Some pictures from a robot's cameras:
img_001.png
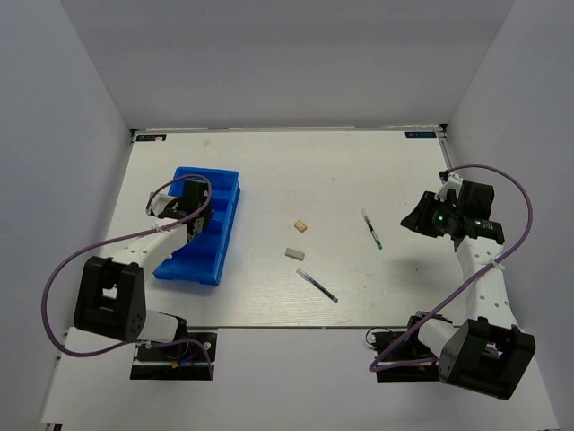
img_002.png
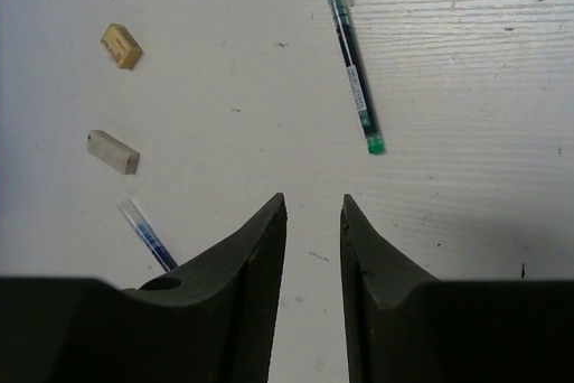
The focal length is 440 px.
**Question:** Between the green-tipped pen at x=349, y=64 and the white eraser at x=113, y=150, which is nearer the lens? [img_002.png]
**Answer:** the green-tipped pen

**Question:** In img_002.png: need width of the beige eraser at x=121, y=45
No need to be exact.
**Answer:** ~24 millimetres

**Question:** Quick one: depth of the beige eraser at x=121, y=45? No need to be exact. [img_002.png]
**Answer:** ~365 millimetres

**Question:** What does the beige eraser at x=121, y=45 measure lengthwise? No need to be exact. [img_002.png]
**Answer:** ~38 millimetres

